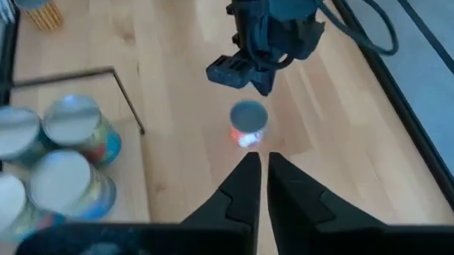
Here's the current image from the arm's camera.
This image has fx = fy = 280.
From one end to the other, the can @ (79, 129) is roughly 0.113 metres.
The can @ (79, 129) is approximately 0.054 metres in width.
Of the can @ (79, 129) and the grey-blue lid @ (248, 114), the more distant from the viewpoint is the grey-blue lid.
The width of the grey-blue lid @ (248, 114) is 0.060 metres.
